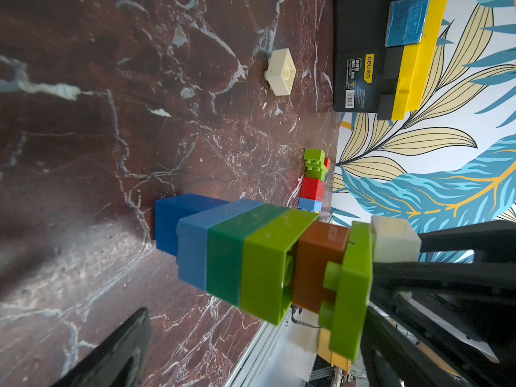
<question>Across and up/down, how far is the cream lego brick at (281, 71) from where the TCP is pointing?</question>
<answer>right 2.9 cm / up 9.2 cm</answer>
<question>displacement to the green brick at (227, 235), fingertip origin, gripper axes</question>
<answer>left 1.2 cm / up 2.8 cm / forward 1.6 cm</answer>
<question>What depth would a depth sensor at the camera report for the cream lego brick at (281, 71)?</question>
<answer>23.0 cm</answer>
